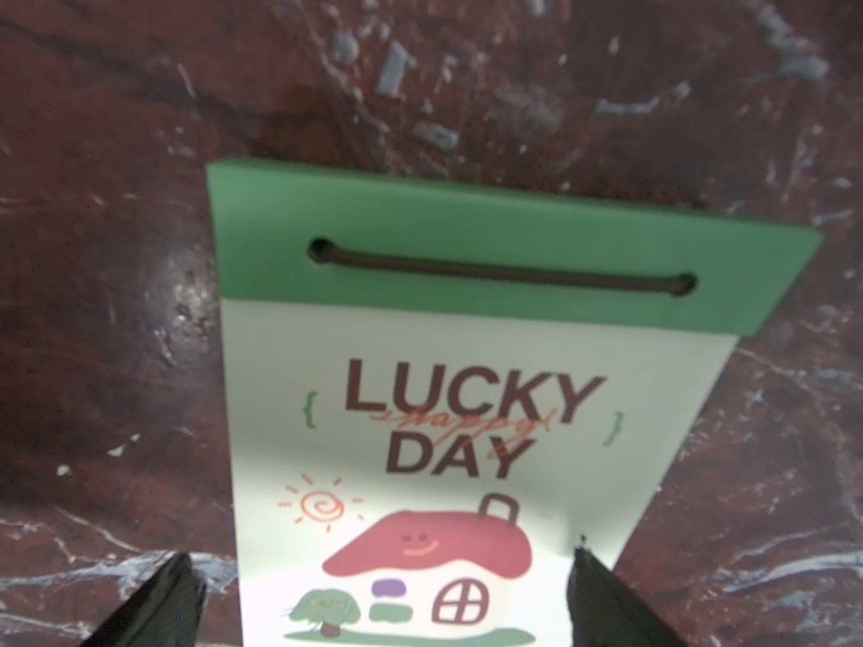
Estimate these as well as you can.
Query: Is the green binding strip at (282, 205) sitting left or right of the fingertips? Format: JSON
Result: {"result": "left"}
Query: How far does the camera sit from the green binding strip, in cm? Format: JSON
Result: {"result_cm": 6.1}
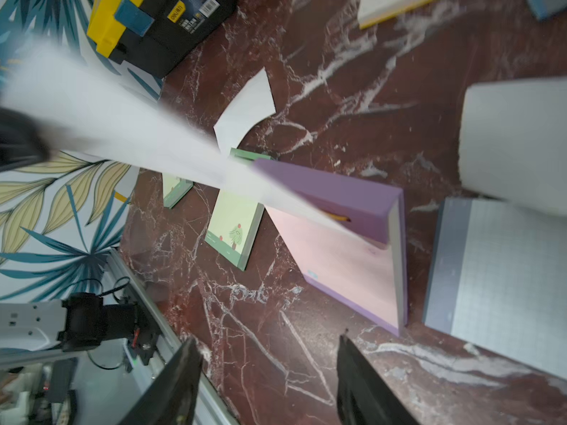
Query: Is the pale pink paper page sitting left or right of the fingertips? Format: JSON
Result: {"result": "right"}
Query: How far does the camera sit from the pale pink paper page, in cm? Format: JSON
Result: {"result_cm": 16.3}
